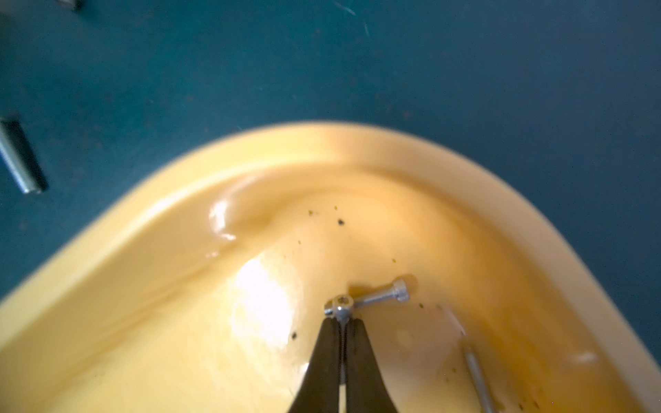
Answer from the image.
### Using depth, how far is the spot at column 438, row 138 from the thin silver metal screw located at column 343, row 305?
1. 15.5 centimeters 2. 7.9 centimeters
2

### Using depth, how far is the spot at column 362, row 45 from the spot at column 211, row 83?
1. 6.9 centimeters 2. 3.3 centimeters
1

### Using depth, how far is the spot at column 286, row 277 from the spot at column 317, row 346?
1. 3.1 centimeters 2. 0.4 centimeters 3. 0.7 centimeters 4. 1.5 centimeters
1

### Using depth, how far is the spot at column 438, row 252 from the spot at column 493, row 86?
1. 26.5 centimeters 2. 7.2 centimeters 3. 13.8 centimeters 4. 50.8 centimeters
2

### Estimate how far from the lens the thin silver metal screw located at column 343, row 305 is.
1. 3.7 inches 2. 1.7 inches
1

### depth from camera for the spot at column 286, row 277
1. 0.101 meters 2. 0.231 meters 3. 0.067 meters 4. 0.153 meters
1

